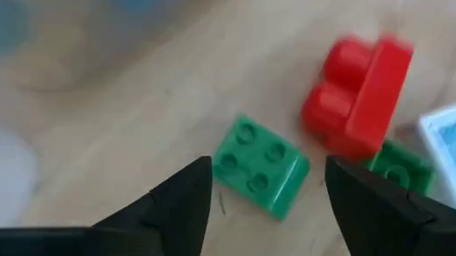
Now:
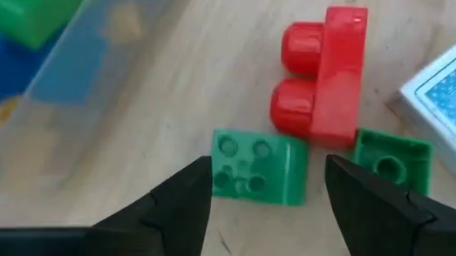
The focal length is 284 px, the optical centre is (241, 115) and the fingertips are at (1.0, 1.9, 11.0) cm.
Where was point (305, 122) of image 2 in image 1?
[338, 125]
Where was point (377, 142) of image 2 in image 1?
[393, 154]
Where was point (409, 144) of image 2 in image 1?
[419, 162]
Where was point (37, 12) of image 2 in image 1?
out of view
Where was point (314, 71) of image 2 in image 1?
[356, 85]
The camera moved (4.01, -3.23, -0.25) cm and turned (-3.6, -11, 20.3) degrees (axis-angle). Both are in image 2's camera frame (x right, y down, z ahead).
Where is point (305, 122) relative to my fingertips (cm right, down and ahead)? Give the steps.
Same point in image 1: (338, 125)
Lens distortion: small
Corrected for the turn = (338, 125) rotated by (3.6, 11, -20.3) degrees = (397, 60)
Parallax in x = 397 - 305 = 92 px
Pixels from centre = 397 - 241 = 156 px
Depth = (focal length × move right - pixels from centre × move ahead) / parallax = (284 × 4.01 - 156 × (-0.25)) / 92 = (1138.84 - (-39)) / 92 = 1177.84 / 92 = 12.8 cm
Right of the camera = (x - centre x) × depth / focal length = (305 - 241) × 12.8 / 284 = 2.9 cm
Down from the camera = (y - centre y) × depth / focal length = (122 - 115) × 12.8 / 284 = 0.3 cm
From the fingertips = (right, down, depth) - fingertips = (2.9, 0.3, 12.8) - (1.0, 1.9, 11.0) = (1.9, -1.6, 1.8) cm
Would closing now pinch that exact spot? no
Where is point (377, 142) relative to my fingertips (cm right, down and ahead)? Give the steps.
Same point in image 1: (393, 154)
Lens distortion: small
Corrected for the turn = (393, 154) rotated by (3.6, 11, -20.3) degrees = (473, 67)
Parallax in x = 473 - 377 = 96 px
Pixels from centre = 473 - 241 = 232 px
Depth = (focal length × move right - pixels from centre × move ahead) / parallax = (284 × 4.01 - 232 × (-0.25)) / 96 = (1138.84 - (-58)) / 96 = 1196.84 / 96 = 12.5 cm
Right of the camera = (x - centre x) × depth / focal length = (377 - 241) × 12.5 / 284 = 6.0 cm
Down from the camera = (y - centre y) × depth / focal length = (142 - 115) × 12.5 / 284 = 1.2 cm
From the fingertips = (right, down, depth) - fingertips = (6.0, 1.2, 12.5) - (1.0, 1.9, 11.0) = (5.0, -0.7, 1.5) cm
Would closing now pinch that exact spot? no
